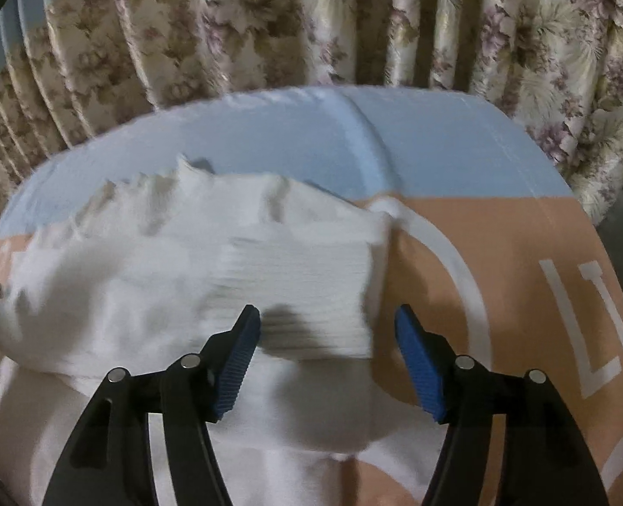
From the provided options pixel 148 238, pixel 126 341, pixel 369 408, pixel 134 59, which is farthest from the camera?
pixel 134 59

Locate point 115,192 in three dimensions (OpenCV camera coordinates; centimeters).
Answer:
(-21.0, -6.1, 22.4)

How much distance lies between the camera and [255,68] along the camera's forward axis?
439 mm

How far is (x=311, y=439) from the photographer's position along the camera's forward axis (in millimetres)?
93

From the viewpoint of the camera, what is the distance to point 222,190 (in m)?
0.191

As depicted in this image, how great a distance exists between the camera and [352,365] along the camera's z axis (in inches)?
4.41

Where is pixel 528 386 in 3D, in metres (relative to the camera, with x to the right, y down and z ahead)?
(0.064, 0.042, 0.053)

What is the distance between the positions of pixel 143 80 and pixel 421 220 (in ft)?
2.169

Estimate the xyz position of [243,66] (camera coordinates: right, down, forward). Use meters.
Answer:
(-0.137, -0.358, 0.415)

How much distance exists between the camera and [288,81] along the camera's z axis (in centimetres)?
50.9

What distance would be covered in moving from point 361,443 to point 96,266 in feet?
0.730

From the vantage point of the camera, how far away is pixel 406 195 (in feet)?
0.606

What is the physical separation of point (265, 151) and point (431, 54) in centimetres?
41.7

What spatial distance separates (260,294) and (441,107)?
0.300 meters

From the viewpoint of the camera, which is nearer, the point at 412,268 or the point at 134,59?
the point at 412,268

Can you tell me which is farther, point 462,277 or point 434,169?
point 434,169

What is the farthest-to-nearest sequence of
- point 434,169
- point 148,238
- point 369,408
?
point 434,169, point 148,238, point 369,408

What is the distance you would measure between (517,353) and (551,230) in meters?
0.117

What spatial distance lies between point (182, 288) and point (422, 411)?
0.149 m

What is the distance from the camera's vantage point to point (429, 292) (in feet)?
0.461

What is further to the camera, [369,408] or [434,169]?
[434,169]

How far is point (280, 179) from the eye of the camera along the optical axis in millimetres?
184

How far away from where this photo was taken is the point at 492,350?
11.5 centimetres
